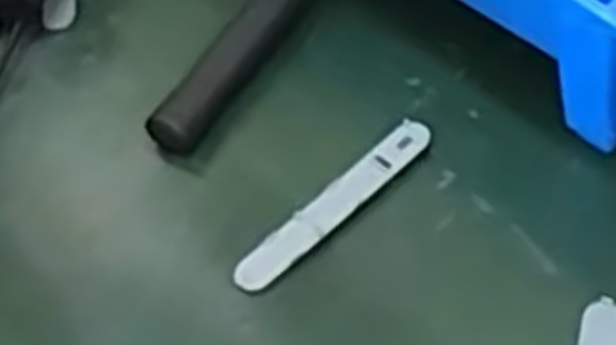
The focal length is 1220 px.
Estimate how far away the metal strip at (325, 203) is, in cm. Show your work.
Opposite edges: (237, 287), (428, 126)
True size ≈ 9.6 cm
Size in the image = sqrt((428 - 237)^2 + (287 - 126)^2) = 250 px
Distance from the camera = focal length * true size / size in the image = 1220 * 9.6 / 250 = 46.8 cm
